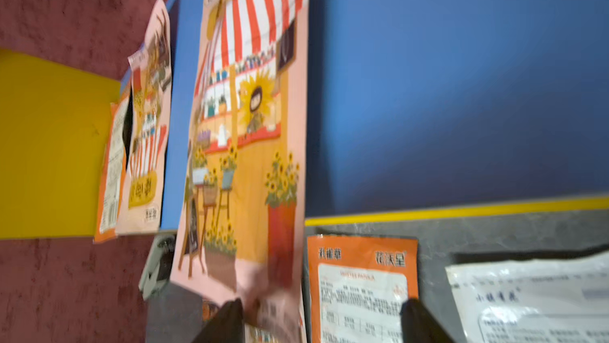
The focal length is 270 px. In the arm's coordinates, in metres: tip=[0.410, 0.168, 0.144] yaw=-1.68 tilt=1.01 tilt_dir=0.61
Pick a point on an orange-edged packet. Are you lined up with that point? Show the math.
Orange-edged packet: at (361, 270)
Going straight down, the gripper lands at: (318, 316)
Error right in the image: about -0.077 m (measured parallel to the ground, though from here the point appears right of the landing spot)
Error up in the image: about -0.003 m
Image right, in the arm's axes = (cos(yaw), sin(yaw)) = (cos(-1.68), sin(-1.68)) = (-0.109, -0.994)
Image up, in the arm's axes = (-sin(yaw), cos(yaw)) = (0.994, -0.109)
Move = error right * image right + error up * image up = -0.077 * (-0.109, -0.994) + (-0.003) * (0.994, -0.109) = (0.005, 0.077) m
New position = tip + move = (0.410, 0.168) + (0.005, 0.077) = (0.415, 0.245) m
Length of the move = sqrt(0.005^2 + 0.077^2) = 0.077 m
Lined up (within 0.02 m)? 0.077 >= 0.02, so no
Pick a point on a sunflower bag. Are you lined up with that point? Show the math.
Sunflower bag: at (240, 234)
Going straight down, the gripper lands at: (318, 316)
Error right in the image: about -0.024 m
Error up in the image: about 0.026 m
Image right, in the arm's axes = (cos(yaw), sin(yaw)) = (cos(-1.68), sin(-1.68)) = (-0.109, -0.994)
Image up, in the arm's axes = (-sin(yaw), cos(yaw)) = (0.994, -0.109)
Move = error right * image right + error up * image up = -0.024 * (-0.109, -0.994) + 0.026 * (0.994, -0.109) = (0.028, 0.021) m
New position = tip + move = (0.410, 0.168) + (0.028, 0.021) = (0.438, 0.189) m
Length of the move = sqrt(0.028^2 + 0.021^2) = 0.035 m
Lined up (within 0.02 m)? 0.035 >= 0.02, so no
